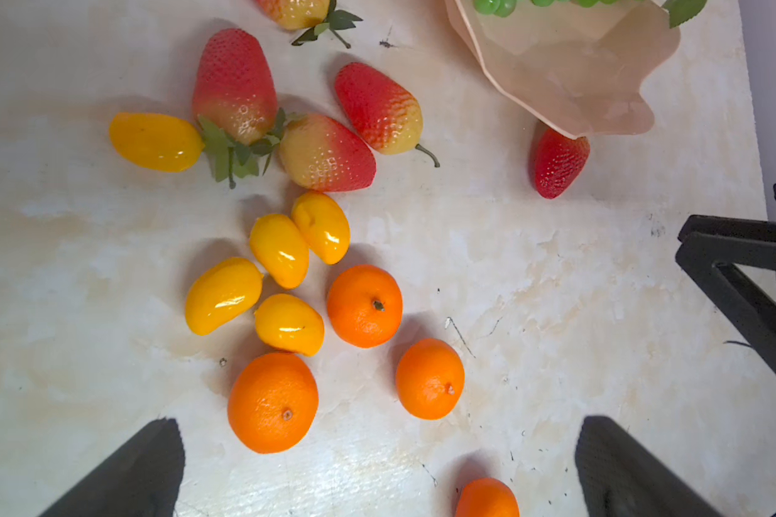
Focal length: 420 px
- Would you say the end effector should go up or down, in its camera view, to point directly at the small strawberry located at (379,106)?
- Up.
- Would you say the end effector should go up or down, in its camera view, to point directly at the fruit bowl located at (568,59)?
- Up.
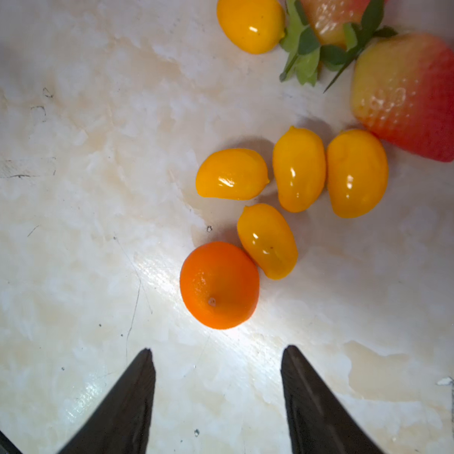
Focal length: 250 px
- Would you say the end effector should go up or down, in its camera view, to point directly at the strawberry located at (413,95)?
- Up.
